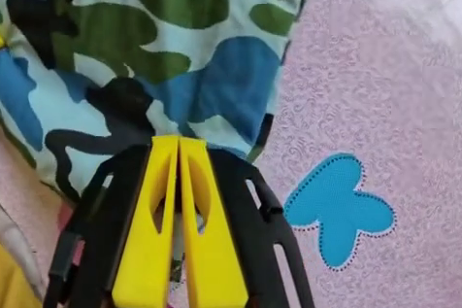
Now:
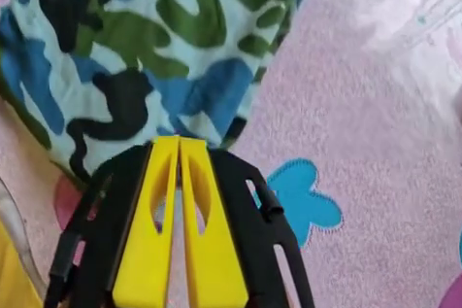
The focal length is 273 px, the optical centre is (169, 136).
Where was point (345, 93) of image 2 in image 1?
[387, 65]
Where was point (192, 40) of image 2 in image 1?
[187, 21]
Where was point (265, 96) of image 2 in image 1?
[290, 81]
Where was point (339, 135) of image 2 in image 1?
[385, 119]
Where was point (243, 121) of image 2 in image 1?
[270, 119]
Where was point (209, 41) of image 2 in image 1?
[208, 18]
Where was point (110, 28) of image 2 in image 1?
[86, 30]
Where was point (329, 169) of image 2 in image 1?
[376, 163]
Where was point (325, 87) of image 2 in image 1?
[363, 60]
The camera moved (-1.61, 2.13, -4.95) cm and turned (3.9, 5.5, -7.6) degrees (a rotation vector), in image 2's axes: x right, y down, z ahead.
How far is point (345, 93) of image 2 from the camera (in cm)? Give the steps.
Match in image 1: (387, 65)
Lens distortion: too large to triangulate
Depth ≈ 23.9 cm
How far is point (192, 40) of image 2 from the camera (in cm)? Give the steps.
Match in image 1: (187, 21)
Lens distortion: too large to triangulate
Depth ≈ 23.6 cm
